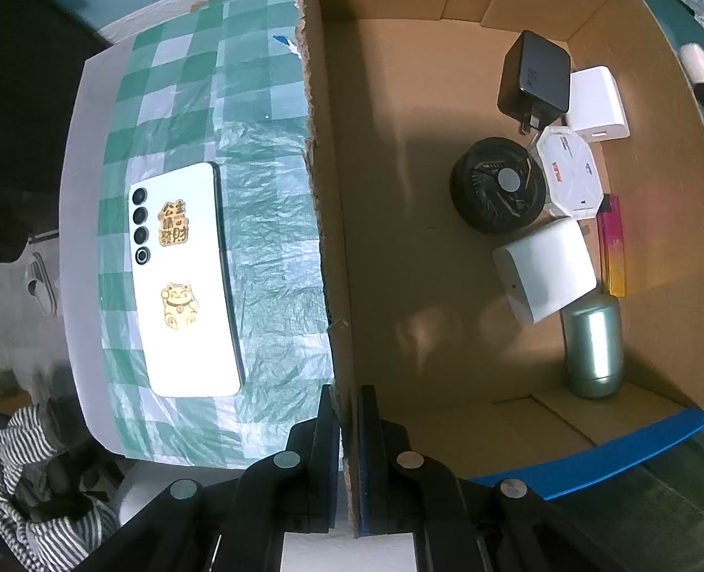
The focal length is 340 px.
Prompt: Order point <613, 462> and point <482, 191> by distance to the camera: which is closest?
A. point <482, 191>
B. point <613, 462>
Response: B

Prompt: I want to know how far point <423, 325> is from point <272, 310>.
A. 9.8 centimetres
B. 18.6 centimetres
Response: A

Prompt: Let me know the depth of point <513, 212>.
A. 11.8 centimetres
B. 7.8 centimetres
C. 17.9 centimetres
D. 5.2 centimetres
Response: C

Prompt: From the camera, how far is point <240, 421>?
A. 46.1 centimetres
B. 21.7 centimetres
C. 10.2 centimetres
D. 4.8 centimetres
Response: B

